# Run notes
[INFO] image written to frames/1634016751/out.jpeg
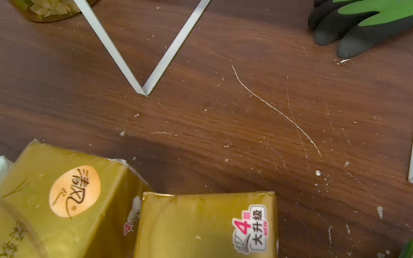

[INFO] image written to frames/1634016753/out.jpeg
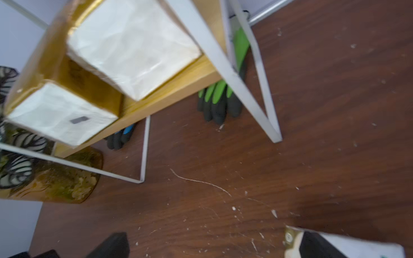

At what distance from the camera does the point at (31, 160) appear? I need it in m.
approximately 0.32 m
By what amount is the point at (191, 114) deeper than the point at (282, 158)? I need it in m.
approximately 0.14 m
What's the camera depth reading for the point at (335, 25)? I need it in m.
approximately 0.30 m
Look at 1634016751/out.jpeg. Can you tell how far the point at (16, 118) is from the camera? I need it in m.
approximately 0.35 m
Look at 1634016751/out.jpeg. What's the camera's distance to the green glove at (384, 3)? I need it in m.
approximately 0.28 m
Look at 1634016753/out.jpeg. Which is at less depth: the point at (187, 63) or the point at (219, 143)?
the point at (187, 63)
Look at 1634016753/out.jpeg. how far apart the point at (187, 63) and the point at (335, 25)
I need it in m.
approximately 0.27 m
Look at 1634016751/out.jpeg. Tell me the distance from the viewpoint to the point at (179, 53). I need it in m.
approximately 0.35 m
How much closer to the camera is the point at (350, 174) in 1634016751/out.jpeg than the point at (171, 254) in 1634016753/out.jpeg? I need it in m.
0.08 m
